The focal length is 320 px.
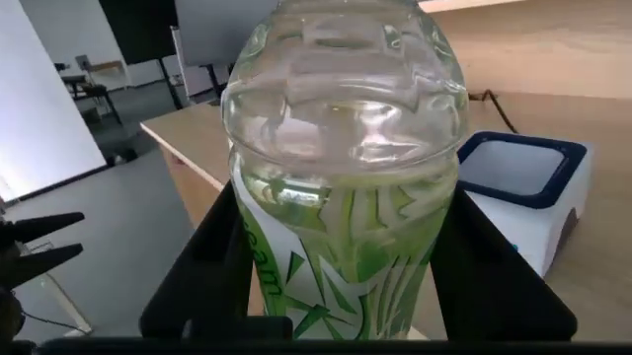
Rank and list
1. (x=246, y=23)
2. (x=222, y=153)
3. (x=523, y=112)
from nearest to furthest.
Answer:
(x=523, y=112) → (x=222, y=153) → (x=246, y=23)

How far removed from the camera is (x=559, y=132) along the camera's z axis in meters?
0.455

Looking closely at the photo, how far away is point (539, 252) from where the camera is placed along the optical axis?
0.224m

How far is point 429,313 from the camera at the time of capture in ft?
0.839

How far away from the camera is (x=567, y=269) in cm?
26.1

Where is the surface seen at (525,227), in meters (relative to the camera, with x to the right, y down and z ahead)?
(0.146, 0.034, 0.223)

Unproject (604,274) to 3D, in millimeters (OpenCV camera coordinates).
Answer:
(225, 75, 250)

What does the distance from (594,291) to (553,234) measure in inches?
2.33

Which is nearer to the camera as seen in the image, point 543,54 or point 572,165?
point 572,165

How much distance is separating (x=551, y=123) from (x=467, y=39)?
274 millimetres

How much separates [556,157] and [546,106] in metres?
0.354

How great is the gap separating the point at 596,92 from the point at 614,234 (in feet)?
1.213

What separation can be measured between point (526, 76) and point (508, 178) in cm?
46.0

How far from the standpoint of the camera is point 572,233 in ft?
0.951

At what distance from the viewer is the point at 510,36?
1.955 ft

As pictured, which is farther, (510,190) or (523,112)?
(523,112)

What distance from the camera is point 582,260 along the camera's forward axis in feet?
0.867

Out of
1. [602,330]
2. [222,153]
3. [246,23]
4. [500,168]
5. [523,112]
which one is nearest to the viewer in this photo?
[602,330]

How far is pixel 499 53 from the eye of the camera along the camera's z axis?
0.623 meters

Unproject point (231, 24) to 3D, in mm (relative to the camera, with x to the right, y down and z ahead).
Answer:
(-268, -497, 1036)

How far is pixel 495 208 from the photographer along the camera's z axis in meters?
0.241

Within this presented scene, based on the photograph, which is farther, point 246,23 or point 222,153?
point 246,23

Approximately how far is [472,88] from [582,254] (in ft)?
1.687
